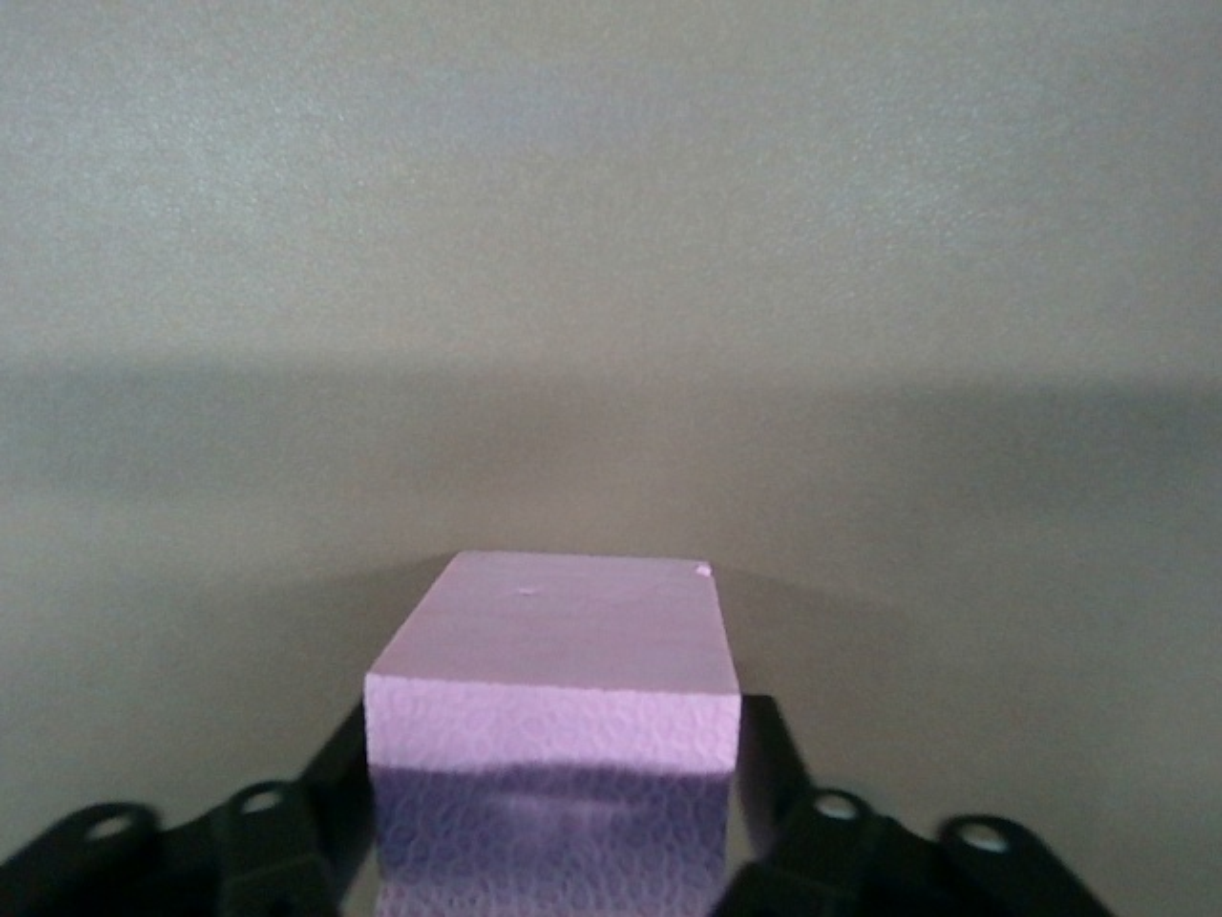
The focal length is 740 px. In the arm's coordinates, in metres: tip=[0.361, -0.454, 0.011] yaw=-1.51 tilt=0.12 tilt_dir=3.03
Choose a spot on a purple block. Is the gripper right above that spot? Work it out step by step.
Purple block: at (554, 692)
Spot straight below the gripper: (570, 746)
Offset right in the image ≈ 0.002 m
Offset up in the image ≈ 0.037 m
Image right, in the arm's axes = (cos(yaw), sin(yaw)) = (cos(-1.51), sin(-1.51)) = (0.061, -0.998)
Image up, in the arm's axes = (-sin(yaw), cos(yaw)) = (0.998, 0.061)
Move = offset right × image right + offset up × image up = 0.002 × (0.061, -0.998) + 0.037 × (0.998, 0.061) = (0.037, 0.000) m
Goal = tip + move = (0.361, -0.454) + (0.037, 0.000) = (0.398, -0.454) m
Distance to move = √(0.037² + 0.000²) = 0.037 m
Lined up (within 0.02 m)? 0.037 ≥ 0.02, so no
